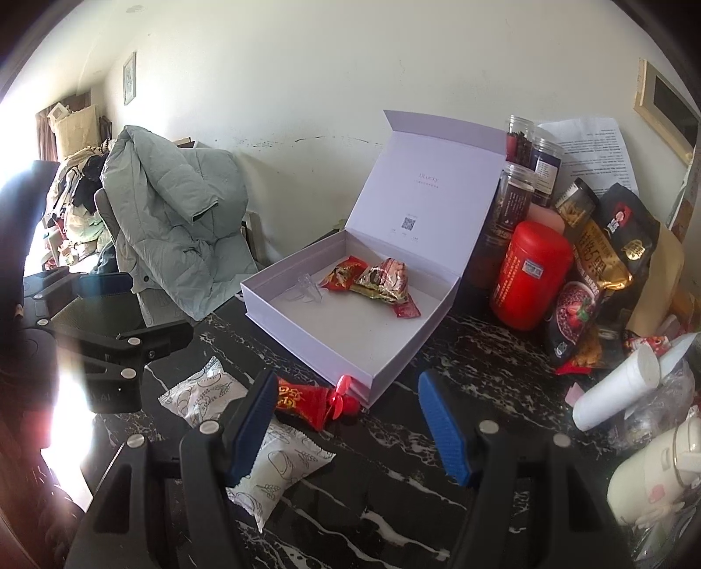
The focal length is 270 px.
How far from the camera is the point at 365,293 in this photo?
40.3 cm

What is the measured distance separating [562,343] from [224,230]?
3.213 feet

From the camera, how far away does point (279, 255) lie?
3.209ft

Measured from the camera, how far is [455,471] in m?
0.07

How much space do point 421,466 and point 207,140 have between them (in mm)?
1214

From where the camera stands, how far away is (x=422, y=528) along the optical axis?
0.573 ft

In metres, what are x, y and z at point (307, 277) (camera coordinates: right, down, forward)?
(-0.062, -0.039, 0.412)

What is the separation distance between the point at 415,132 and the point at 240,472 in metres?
0.53

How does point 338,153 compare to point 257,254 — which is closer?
point 338,153

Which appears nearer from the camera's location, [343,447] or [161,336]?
[161,336]

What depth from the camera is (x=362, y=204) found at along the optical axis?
46.2 centimetres

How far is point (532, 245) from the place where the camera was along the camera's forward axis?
11.67 inches

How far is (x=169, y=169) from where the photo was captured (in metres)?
0.61

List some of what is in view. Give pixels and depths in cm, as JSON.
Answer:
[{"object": "red snack packet", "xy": [342, 273], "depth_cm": 42.6}, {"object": "gold-brown packet", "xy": [386, 280], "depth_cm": 38.6}, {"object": "red canister", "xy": [528, 273], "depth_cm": 31.3}, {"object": "red candy packet", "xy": [306, 401], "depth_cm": 26.0}, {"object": "open lilac box", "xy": [386, 372], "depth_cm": 26.7}]

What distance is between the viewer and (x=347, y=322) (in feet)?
1.23

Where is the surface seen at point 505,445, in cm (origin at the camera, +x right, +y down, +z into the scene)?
(4.8, 4.4, 6.4)

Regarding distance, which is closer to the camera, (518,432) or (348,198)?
(518,432)

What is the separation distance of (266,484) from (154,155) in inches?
35.00
